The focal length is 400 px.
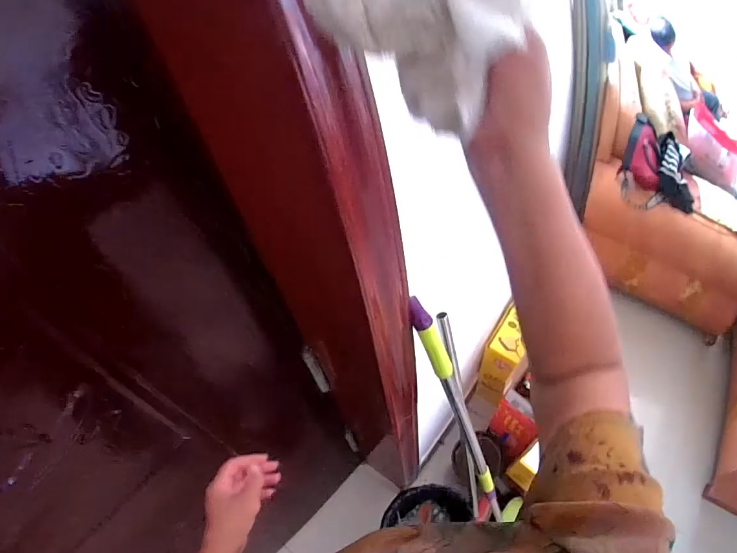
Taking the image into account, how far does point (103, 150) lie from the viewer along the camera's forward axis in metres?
0.312

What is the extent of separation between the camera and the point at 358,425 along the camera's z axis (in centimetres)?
113.3

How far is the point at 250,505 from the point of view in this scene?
0.375m

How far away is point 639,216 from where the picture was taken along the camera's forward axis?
3.977 feet

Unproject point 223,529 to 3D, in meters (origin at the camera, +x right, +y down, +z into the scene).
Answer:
(-0.139, 0.273, 0.342)

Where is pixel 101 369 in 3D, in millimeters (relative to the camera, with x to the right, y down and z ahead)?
(-324, 117, 402)

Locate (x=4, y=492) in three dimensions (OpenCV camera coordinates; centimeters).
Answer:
(-45.2, 29.0, 29.2)

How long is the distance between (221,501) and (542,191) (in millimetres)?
421

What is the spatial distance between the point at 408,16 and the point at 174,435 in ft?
2.044

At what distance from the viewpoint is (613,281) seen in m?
1.300

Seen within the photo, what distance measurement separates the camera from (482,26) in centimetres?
15.5

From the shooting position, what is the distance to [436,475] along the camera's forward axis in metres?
1.305

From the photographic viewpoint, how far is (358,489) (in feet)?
4.440

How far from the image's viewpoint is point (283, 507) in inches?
42.83
